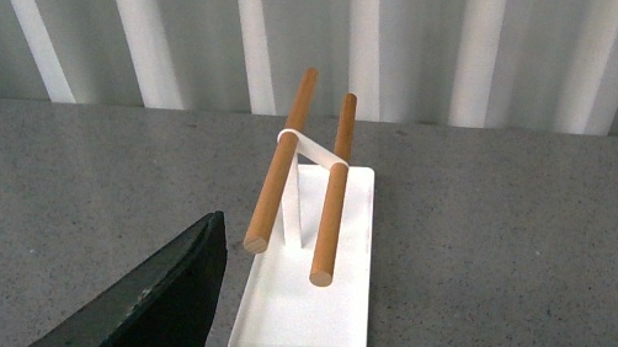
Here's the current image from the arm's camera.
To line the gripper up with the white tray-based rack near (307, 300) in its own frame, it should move 71 millimetres left and 275 millimetres down.
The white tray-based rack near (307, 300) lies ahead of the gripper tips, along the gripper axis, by 221 millimetres.
